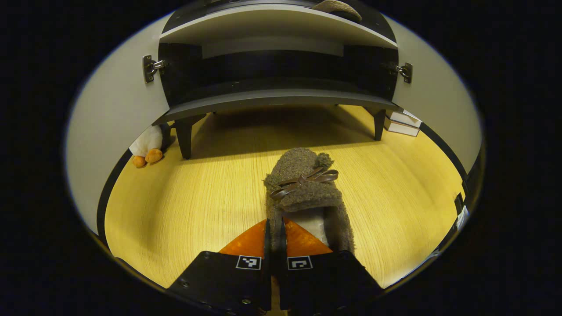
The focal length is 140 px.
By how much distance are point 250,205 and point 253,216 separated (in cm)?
2.0

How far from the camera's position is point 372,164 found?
230 mm

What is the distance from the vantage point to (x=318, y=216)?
14.0 centimetres

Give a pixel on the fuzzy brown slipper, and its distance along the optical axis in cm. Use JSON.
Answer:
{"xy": [305, 192], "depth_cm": 12.1}

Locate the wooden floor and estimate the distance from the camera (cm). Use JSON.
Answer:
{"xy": [197, 206], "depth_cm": 17.6}

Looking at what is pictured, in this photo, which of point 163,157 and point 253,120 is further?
point 253,120

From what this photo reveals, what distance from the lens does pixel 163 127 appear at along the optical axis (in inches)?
10.66

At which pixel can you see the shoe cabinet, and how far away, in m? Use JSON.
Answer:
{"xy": [272, 94], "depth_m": 0.188}

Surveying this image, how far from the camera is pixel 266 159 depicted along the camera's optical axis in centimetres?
25.0

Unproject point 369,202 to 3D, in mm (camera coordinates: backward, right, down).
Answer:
(-173, 134, 72)

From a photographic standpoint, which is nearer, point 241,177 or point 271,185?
point 271,185

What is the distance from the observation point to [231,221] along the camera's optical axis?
6.36 inches

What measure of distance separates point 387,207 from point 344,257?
0.543 ft

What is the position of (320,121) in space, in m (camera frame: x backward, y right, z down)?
(-0.350, 0.106, -0.116)

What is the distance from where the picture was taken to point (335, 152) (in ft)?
0.844

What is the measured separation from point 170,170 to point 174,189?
65 mm

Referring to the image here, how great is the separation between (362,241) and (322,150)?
19.5cm

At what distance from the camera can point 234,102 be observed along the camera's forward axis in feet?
0.576

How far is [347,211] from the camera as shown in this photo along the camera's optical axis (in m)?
0.166

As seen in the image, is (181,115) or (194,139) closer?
(181,115)
